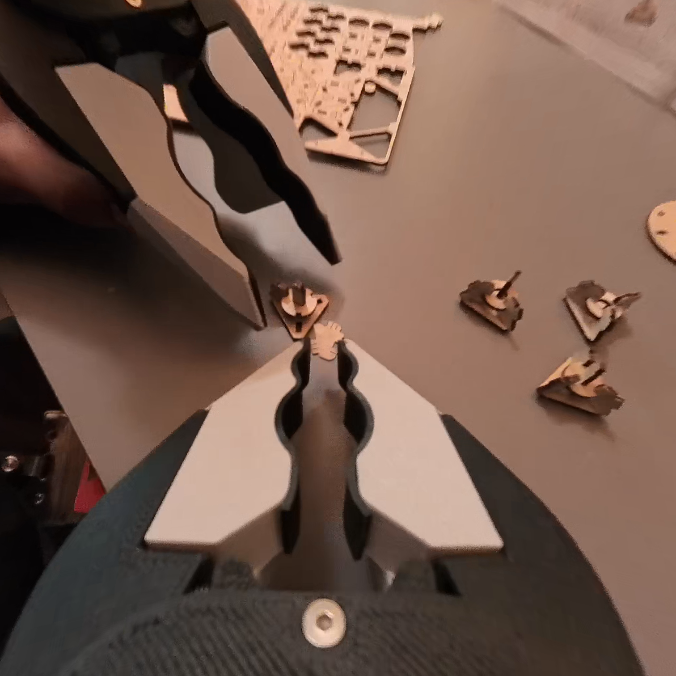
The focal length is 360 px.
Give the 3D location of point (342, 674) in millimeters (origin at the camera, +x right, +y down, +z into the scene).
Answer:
(1, 42, 41)

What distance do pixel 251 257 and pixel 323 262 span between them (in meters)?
0.041

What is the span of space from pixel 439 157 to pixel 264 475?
25.0 cm

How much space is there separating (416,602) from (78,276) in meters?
0.220

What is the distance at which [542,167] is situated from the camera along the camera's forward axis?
0.257 metres

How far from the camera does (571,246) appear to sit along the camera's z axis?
225 millimetres

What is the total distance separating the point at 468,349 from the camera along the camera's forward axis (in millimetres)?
187

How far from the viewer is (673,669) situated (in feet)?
0.409

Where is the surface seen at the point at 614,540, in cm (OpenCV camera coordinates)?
(11.4, 8.5, 14.6)

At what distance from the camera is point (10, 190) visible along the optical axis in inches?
6.37

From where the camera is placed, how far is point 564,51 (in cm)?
32.7

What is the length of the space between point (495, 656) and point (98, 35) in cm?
19.1

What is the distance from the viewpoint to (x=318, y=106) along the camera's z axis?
0.875 ft

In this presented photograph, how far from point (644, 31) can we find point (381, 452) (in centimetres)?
39.1

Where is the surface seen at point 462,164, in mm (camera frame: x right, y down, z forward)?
(81, -112, 254)

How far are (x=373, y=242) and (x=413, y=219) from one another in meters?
0.032

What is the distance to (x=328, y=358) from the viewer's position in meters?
0.151

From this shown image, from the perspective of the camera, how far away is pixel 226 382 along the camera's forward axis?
169mm
